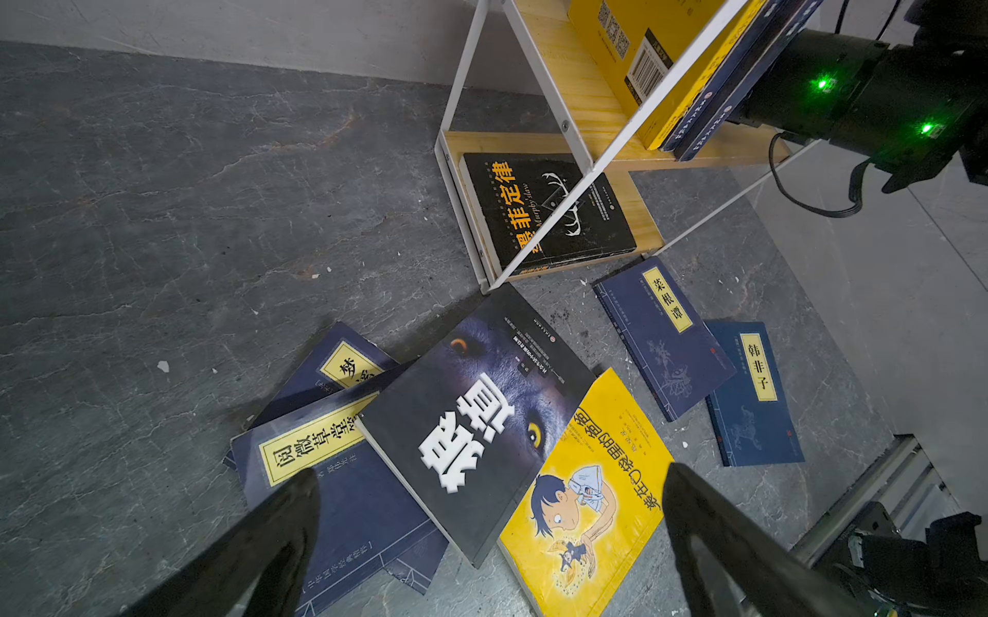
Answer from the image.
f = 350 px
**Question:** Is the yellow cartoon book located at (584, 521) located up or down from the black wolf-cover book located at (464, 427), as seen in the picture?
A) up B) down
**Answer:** B

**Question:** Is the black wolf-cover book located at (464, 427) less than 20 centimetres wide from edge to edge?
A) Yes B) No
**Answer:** A

